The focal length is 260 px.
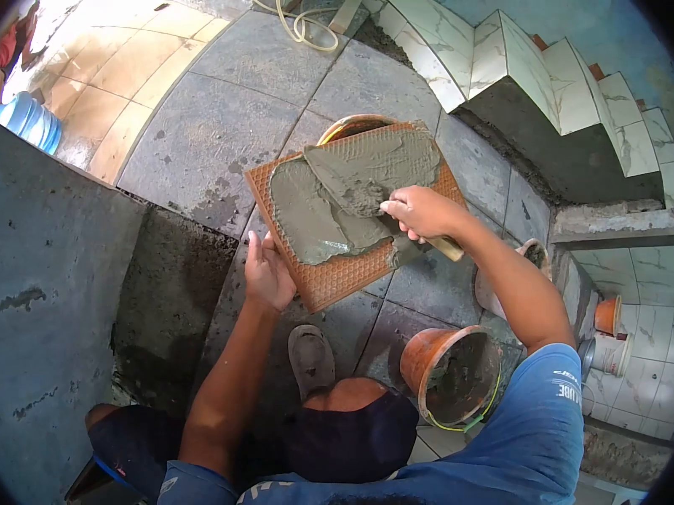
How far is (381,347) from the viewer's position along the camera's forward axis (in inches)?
26.70

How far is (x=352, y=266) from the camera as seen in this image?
433 mm

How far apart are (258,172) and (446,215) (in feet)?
0.973

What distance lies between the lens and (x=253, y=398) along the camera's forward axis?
317 mm

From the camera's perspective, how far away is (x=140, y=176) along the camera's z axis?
20.23 inches

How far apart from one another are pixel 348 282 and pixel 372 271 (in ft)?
0.151

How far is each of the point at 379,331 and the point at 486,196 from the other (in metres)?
0.616

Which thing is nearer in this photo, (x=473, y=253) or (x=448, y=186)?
(x=473, y=253)

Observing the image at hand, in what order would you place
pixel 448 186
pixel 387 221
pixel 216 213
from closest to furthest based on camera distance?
pixel 387 221, pixel 448 186, pixel 216 213

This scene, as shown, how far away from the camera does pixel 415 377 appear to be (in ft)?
1.874

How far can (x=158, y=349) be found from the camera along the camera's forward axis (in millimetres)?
522

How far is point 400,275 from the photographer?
2.289ft

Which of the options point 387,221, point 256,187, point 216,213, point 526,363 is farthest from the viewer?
point 216,213

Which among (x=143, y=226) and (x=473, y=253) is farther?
(x=143, y=226)

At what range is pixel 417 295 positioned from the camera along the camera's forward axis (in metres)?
0.714

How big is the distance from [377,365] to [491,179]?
2.553 feet

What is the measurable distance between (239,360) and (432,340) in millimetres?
482

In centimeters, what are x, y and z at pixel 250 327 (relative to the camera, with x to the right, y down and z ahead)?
(-12.3, 10.6, 34.5)

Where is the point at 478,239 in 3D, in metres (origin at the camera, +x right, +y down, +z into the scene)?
(0.177, -0.017, 0.291)

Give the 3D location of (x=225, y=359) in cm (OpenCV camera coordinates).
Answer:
(-15.7, 15.1, 32.2)

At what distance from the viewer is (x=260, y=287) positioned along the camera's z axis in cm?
35.9

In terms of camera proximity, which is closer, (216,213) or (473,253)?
(473,253)

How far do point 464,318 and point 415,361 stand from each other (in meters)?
0.288
